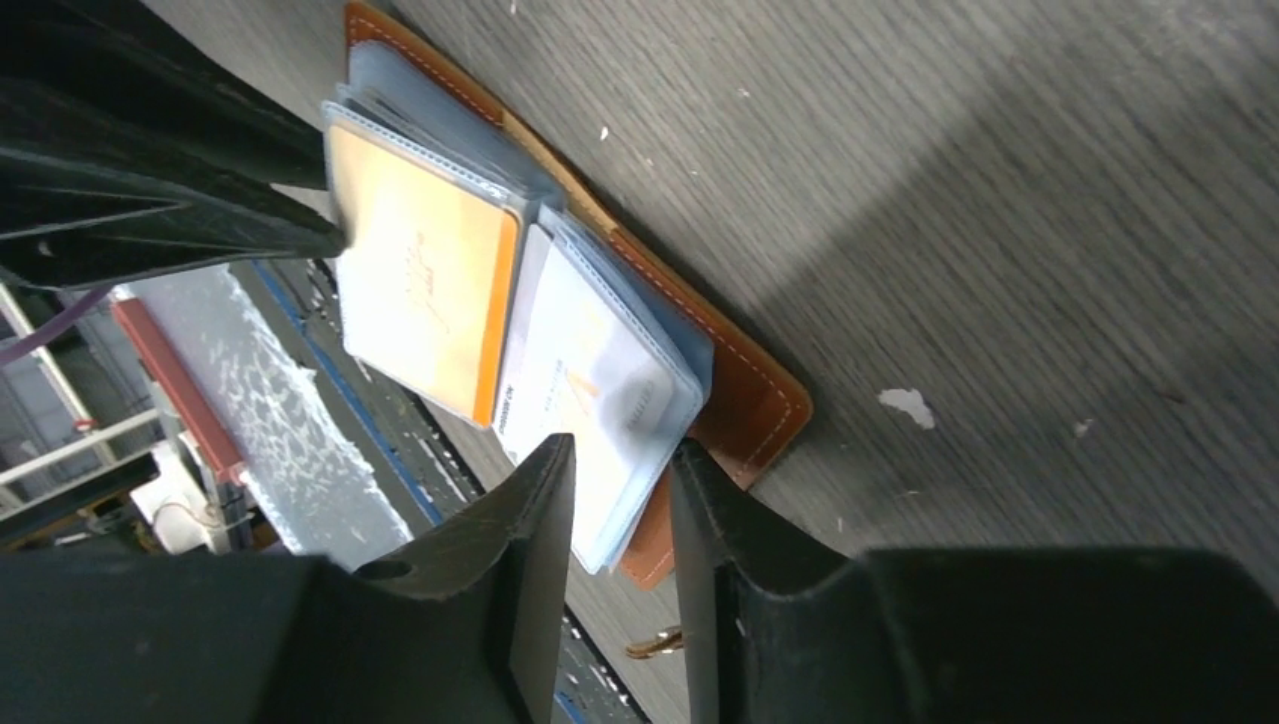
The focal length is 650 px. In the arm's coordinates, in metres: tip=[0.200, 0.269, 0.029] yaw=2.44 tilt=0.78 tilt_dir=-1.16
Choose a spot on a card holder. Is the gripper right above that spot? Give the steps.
Card holder: pixel (757, 411)
Spot straight below the gripper: (628, 441)
Error right in the picture ≈ 0.025 m
Error up in the picture ≈ 0.015 m
Picture right, in the arm's axes = (cos(yaw), sin(yaw)) = (cos(2.44), sin(2.44)) = (-0.764, 0.645)
Picture up, in the arm's axes = (-sin(yaw), cos(yaw)) = (-0.645, -0.764)
Move = error right × picture right + error up × picture up = 0.025 × (-0.764, 0.645) + 0.015 × (-0.645, -0.764) = (-0.029, 0.005) m
Target = tip + move = (0.200, 0.269) + (-0.029, 0.005) = (0.171, 0.274) m
Length of the move = √((-0.029)² + 0.005²) = 0.029 m
Lined up (within 0.02 m)? 0.029 ≥ 0.02, so no
